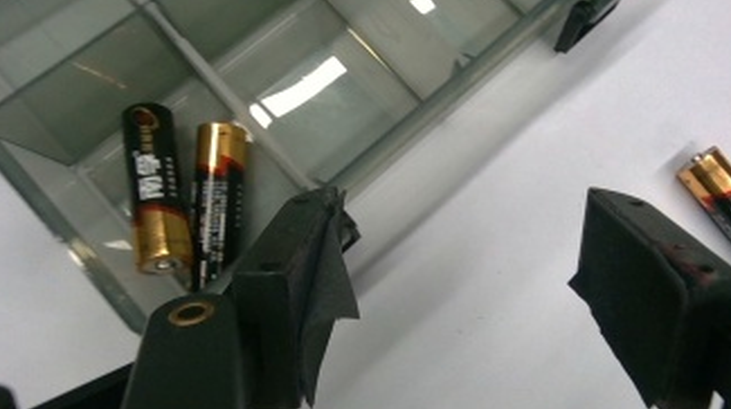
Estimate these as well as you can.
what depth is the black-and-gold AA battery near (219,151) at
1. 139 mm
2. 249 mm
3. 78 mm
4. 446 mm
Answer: 1.
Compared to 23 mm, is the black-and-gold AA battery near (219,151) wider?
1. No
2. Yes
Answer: 1.
